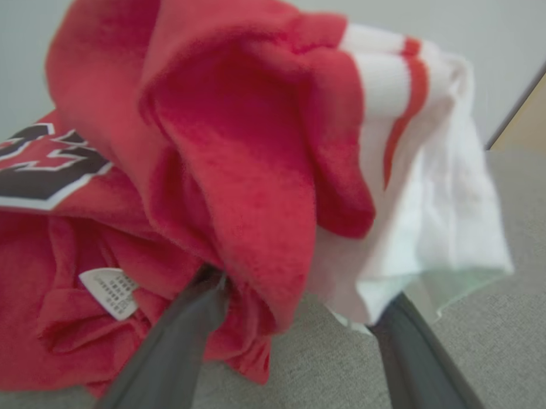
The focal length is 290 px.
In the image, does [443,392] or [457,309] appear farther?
[457,309]

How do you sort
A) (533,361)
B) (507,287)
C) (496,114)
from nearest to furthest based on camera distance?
(533,361) < (507,287) < (496,114)

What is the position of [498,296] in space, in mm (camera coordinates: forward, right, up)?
(159, 139, -57)

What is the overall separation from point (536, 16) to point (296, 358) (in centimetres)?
88.6

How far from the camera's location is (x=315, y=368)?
11.8 cm

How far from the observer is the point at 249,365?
0.113 m

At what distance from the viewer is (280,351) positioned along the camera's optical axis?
0.123 meters

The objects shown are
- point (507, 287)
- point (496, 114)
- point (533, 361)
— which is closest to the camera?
point (533, 361)

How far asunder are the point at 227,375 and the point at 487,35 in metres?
0.784

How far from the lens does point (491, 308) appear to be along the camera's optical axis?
0.499 feet

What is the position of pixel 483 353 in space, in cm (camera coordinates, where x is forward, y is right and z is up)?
(12.9, 10.7, -7.6)

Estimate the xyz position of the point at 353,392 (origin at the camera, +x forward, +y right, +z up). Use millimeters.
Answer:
(112, 34, -80)

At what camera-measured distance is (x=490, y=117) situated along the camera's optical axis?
744 millimetres

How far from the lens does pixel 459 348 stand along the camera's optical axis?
0.427 feet

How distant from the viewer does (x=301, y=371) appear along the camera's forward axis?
117 mm

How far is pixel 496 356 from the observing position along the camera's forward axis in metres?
0.129

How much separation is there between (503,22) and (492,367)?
0.743 meters

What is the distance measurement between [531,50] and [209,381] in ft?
3.145

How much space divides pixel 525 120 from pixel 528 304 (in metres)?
0.927

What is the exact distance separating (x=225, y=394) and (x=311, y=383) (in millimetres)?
36

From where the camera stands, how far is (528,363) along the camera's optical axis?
127 mm

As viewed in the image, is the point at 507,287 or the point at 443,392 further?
the point at 507,287
